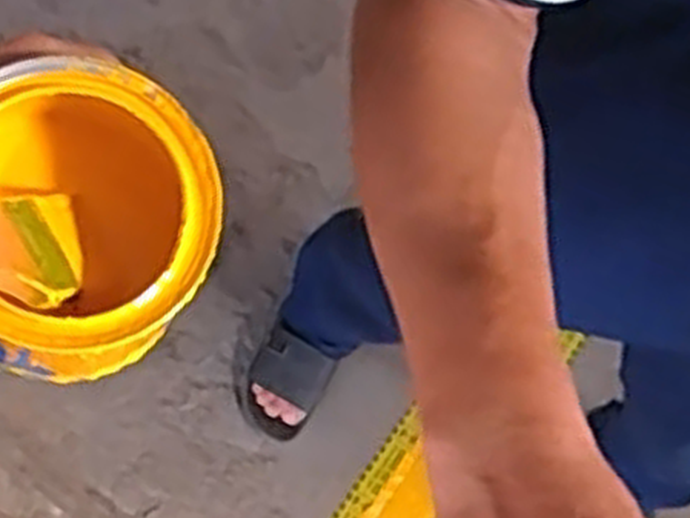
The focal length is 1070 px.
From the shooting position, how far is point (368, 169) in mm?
482

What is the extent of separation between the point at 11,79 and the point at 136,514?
1.135 meters

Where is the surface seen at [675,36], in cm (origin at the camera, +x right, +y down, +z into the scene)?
(14.9, -10.4, 58.2)

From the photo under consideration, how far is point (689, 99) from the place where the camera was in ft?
1.996

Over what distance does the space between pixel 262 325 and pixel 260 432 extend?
0.159 m

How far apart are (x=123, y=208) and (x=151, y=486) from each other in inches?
42.57

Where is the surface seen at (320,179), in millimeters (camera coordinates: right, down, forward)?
(-45, -117, 1665)

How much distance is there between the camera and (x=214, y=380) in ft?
5.010

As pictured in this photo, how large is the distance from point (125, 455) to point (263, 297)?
0.308 m

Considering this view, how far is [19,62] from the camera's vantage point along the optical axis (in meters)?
0.384

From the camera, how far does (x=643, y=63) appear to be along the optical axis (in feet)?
1.978

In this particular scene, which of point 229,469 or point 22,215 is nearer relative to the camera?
point 22,215

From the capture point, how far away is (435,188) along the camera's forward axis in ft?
1.501

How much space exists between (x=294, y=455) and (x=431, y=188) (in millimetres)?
1124

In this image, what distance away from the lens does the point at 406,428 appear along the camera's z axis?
157.1 cm

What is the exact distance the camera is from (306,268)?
4.187 feet

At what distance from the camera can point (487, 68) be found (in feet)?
1.596

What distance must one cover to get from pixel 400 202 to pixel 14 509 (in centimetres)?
108.3

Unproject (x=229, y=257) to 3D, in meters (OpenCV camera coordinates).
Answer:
(-0.170, -0.002, 1.582)
